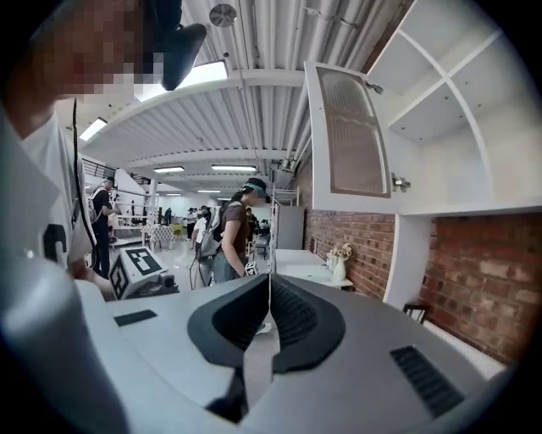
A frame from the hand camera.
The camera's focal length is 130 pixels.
Please tell me the depth of the point at column 188, row 258 as seen from the camera. Measure in m.
Answer:
Around 3.12 m.
Please tell me the depth of the point at column 221, row 155 as seen from the camera. Measure in m.
Answer:
Around 2.96 m.
Please tell me the depth of the point at column 298, row 225 as seen from the camera. Measure in m.
Answer:
Around 2.42 m.
Please tell me the depth of the point at column 207, row 154 as seen from the camera. Measure in m.
Answer:
Around 2.95 m.
